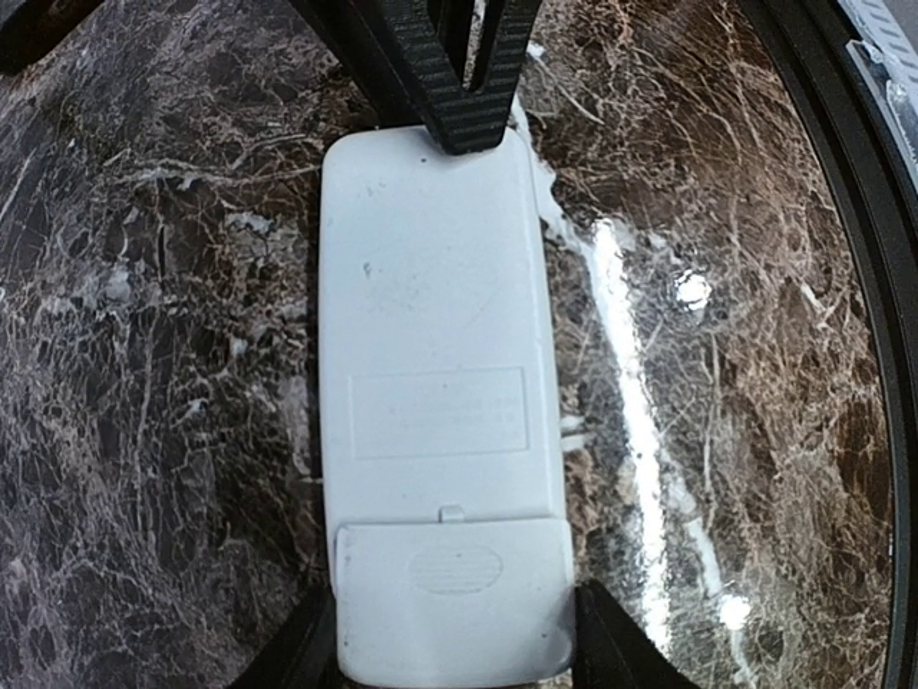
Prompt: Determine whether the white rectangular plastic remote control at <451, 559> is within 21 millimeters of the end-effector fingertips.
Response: yes

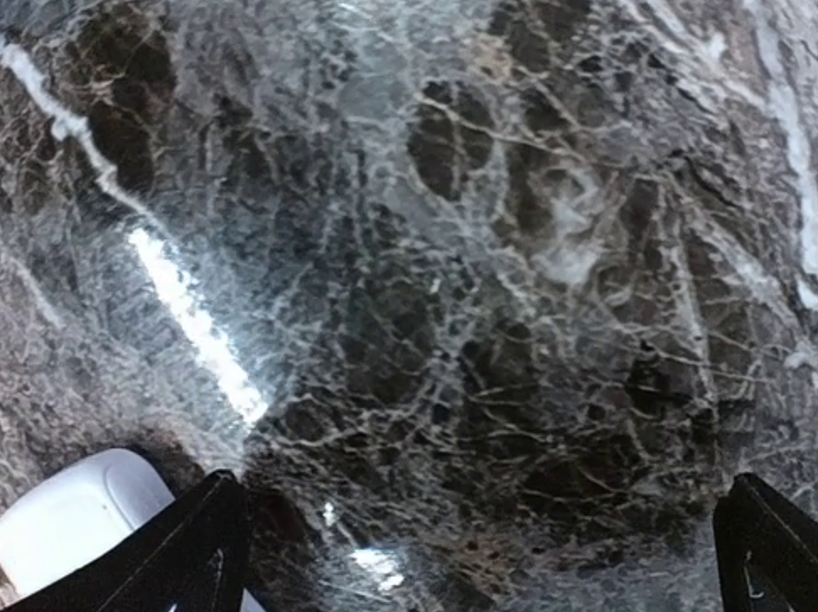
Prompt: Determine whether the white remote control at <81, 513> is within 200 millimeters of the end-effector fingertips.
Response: yes

